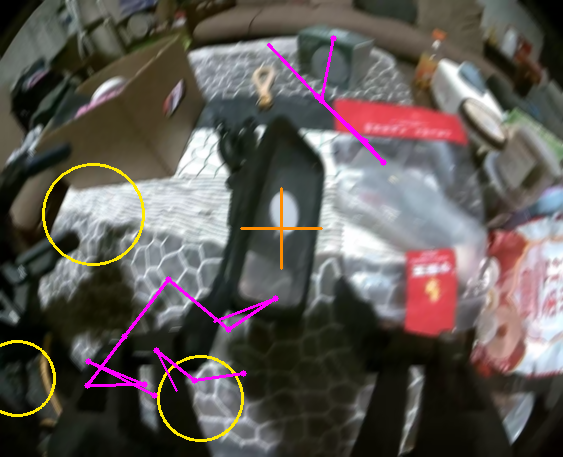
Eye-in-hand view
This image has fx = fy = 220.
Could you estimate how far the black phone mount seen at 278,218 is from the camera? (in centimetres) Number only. 17.9
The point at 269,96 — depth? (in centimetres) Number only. 32.3
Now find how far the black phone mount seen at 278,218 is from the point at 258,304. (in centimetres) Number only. 7.1
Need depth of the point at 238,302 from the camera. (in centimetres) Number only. 13.7
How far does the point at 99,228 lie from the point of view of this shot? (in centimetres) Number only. 25.8
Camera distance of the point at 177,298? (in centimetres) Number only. 21.1
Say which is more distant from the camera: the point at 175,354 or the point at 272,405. point at 272,405
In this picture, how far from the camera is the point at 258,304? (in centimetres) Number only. 15.1
